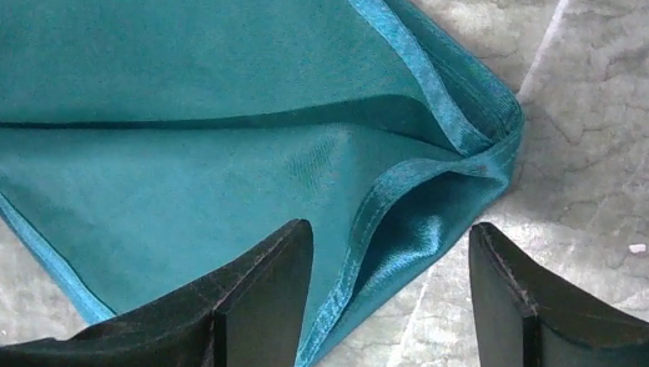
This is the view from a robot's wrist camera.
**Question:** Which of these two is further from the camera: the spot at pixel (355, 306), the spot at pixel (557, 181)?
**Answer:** the spot at pixel (355, 306)

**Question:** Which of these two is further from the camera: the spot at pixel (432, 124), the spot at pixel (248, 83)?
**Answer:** the spot at pixel (248, 83)

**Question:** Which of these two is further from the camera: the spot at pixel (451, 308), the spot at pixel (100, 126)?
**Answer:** the spot at pixel (100, 126)

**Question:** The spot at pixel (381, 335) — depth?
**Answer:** 20.2 centimeters

